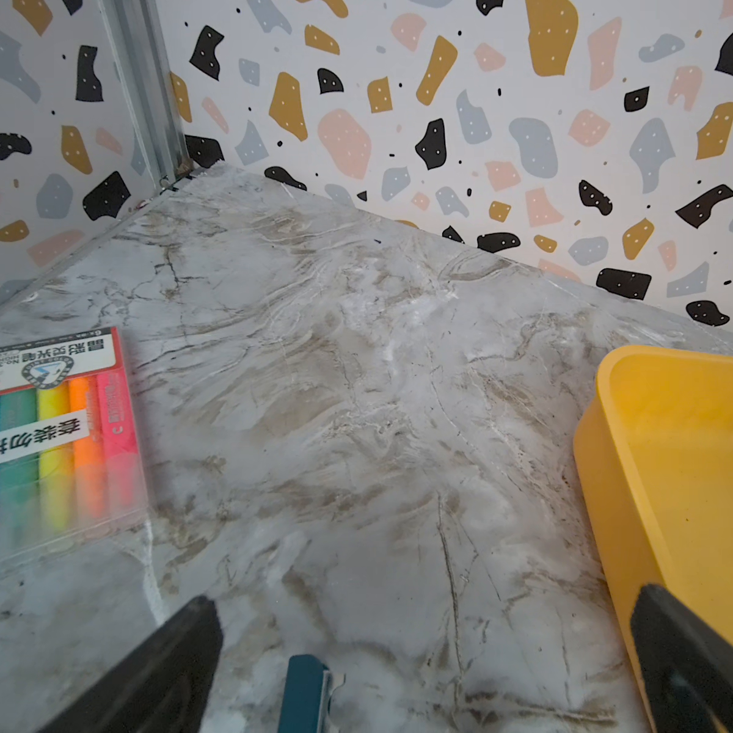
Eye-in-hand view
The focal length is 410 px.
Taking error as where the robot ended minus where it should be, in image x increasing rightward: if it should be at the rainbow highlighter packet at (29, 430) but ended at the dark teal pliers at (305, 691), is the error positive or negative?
positive

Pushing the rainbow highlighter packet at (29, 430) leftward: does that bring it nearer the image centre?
no

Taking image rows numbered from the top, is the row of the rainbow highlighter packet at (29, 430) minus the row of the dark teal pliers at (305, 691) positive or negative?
negative

